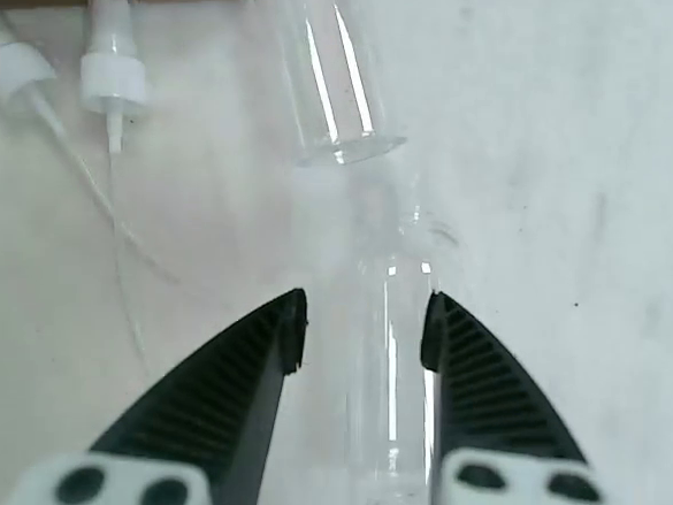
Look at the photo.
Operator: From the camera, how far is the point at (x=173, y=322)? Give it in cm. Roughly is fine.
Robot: 22 cm
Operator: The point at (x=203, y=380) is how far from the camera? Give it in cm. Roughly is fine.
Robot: 10 cm
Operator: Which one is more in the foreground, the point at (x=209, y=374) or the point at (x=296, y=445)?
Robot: The point at (x=209, y=374)
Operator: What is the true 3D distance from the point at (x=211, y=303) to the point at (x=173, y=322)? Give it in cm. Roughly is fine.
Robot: 2 cm
